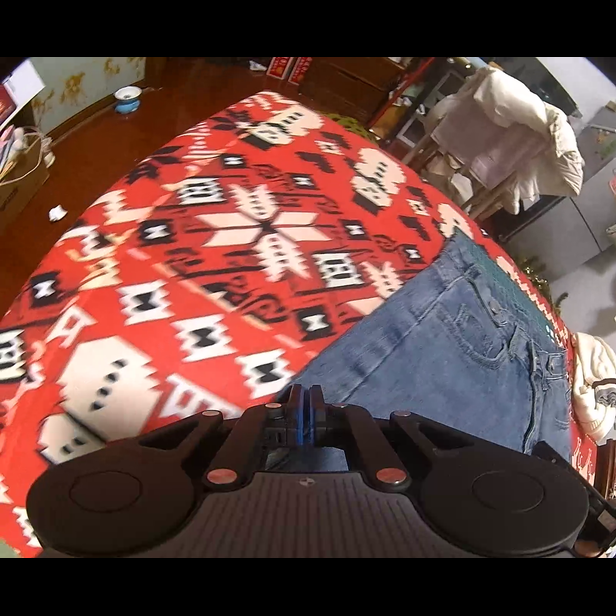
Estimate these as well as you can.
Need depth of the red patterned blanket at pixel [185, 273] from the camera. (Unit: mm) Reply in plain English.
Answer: It's roughly 170mm from the lens.
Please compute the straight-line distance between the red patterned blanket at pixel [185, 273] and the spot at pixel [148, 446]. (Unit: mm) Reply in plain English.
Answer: Close to 126mm.
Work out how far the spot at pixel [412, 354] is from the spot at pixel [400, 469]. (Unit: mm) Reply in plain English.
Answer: The distance is about 157mm.
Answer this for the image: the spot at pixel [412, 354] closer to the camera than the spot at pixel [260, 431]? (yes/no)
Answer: No
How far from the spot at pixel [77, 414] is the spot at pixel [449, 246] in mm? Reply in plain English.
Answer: Close to 355mm.
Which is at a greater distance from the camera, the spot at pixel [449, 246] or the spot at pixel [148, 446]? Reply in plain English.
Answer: The spot at pixel [449, 246] is farther.
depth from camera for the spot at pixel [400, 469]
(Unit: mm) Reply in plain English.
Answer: It's 61mm away.
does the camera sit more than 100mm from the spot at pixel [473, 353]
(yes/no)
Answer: Yes
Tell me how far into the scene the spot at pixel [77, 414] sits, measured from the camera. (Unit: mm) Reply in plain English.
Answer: Somewhere near 114mm.
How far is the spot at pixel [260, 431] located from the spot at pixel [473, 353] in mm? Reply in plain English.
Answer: Roughly 226mm.
